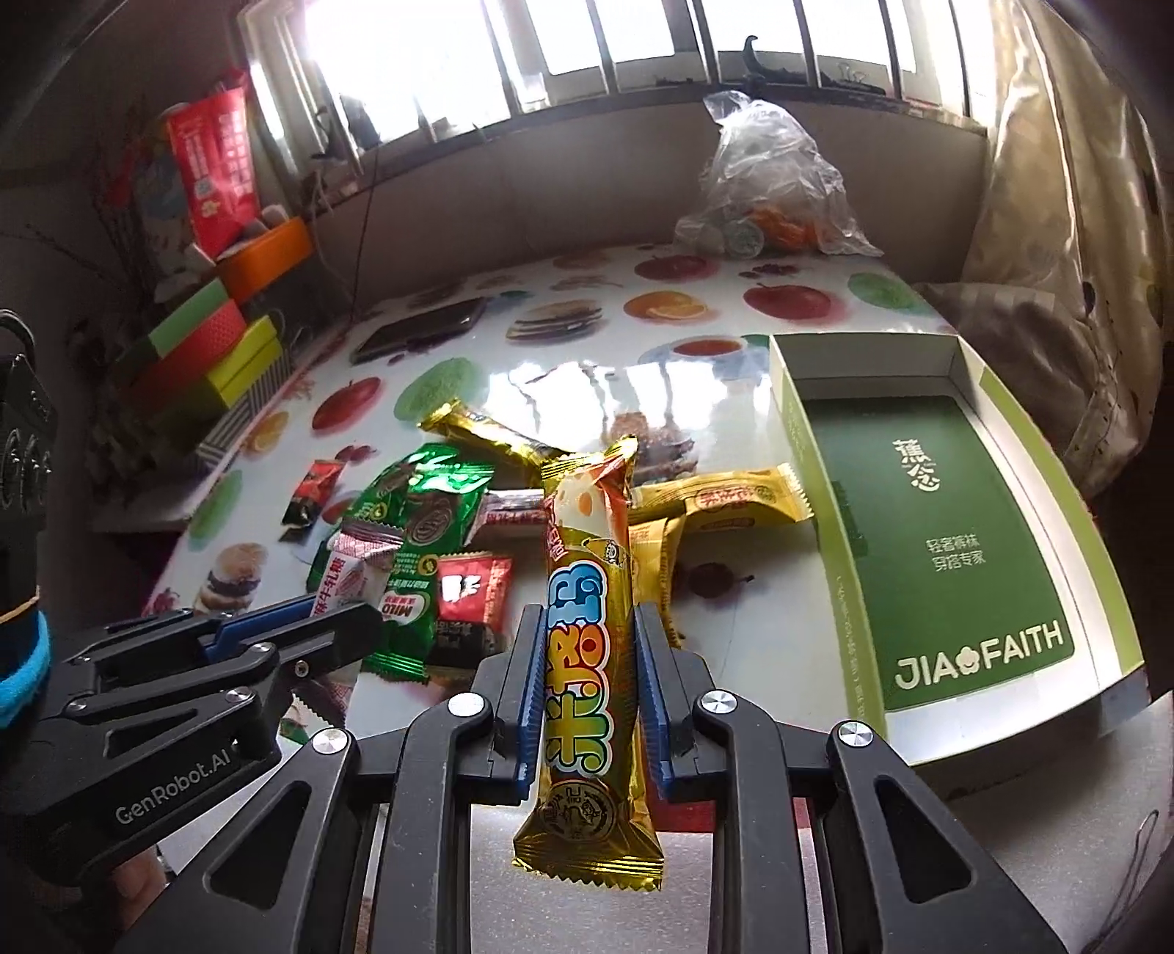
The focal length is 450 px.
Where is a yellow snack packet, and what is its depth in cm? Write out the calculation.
Pixel: (735, 498)
Edges: (714, 473), (722, 529)
Size in pixels = √((722 − 714)² + (529 − 473)²) = 57 px
Physical size ≈ 2.6 cm
Depth = focal length × physical size / size in pixels = 450 × 2.6 / 57 = 20.5 cm
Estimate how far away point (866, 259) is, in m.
0.394
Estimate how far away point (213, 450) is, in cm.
42.2
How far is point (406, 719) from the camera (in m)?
0.177
